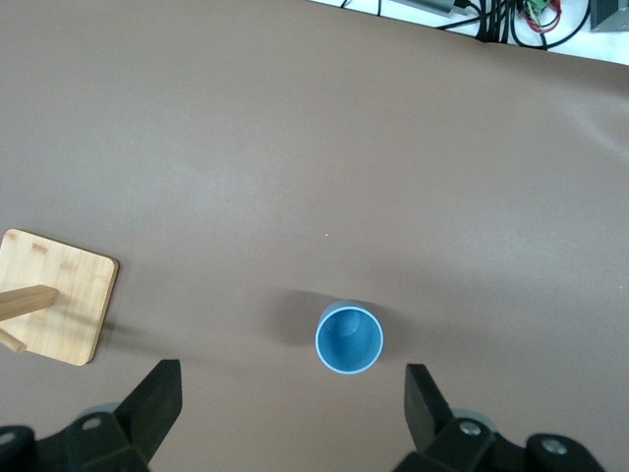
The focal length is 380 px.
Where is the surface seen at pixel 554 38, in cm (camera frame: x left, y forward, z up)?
(-34.1, 54.3, 29.0)

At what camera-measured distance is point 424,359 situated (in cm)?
54.8

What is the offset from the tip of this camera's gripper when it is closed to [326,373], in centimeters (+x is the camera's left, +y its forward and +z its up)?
(-2.4, 38.4, -12.9)

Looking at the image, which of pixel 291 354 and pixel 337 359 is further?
pixel 291 354

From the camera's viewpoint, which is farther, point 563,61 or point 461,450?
point 563,61

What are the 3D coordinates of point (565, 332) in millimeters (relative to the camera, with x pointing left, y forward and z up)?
(-360, 548, -135)

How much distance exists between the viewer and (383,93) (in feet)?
1.768

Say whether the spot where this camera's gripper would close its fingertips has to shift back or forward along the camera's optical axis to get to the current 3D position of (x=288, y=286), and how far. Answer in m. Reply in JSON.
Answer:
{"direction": "forward", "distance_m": 0.380}

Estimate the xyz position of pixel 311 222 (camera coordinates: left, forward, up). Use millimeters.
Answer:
(9, 543, 25)

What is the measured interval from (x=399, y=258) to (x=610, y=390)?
14.40 inches

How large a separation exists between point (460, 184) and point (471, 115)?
0.325 feet

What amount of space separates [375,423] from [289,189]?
14.17 inches

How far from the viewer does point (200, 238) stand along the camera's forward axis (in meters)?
0.542

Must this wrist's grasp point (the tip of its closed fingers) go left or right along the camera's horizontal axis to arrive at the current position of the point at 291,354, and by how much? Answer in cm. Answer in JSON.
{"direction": "left", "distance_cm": 2.7}

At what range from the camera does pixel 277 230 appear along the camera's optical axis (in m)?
0.543

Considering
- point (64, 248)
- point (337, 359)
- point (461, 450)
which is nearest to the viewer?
point (461, 450)

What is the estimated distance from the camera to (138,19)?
0.534 m

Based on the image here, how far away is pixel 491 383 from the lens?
0.549 meters

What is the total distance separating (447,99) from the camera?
540 millimetres

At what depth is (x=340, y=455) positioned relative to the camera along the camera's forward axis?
1.806 ft

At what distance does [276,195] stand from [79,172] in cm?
28.4

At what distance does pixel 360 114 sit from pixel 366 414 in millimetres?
431

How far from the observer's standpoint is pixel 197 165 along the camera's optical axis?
540mm

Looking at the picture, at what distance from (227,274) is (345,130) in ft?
0.870

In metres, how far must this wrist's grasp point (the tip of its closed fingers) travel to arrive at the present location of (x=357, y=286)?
0.387

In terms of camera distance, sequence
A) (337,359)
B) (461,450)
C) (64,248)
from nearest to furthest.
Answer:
(461,450)
(337,359)
(64,248)
